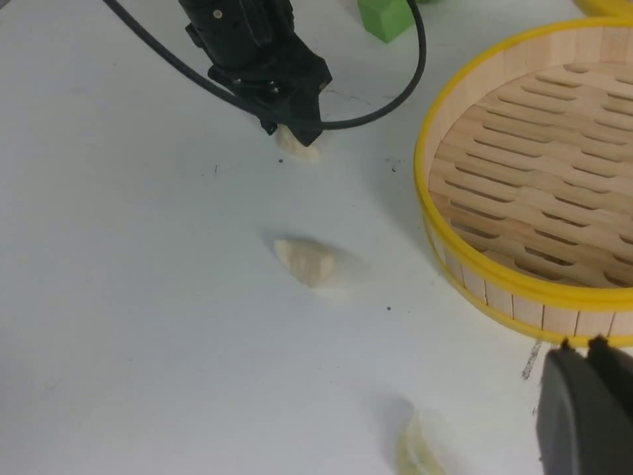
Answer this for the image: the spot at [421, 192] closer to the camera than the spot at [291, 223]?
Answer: Yes
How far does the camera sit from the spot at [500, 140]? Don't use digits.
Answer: Forty-three centimetres
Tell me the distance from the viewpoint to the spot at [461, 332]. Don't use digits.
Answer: Thirty-nine centimetres
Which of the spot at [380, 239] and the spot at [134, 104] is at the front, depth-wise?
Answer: The spot at [380, 239]
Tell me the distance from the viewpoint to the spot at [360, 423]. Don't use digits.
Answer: Thirty-eight centimetres
